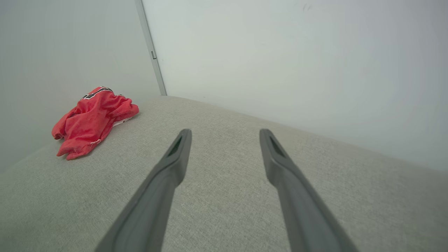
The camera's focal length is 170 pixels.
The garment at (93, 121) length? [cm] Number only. 17.6
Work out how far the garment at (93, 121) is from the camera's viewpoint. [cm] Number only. 37.4
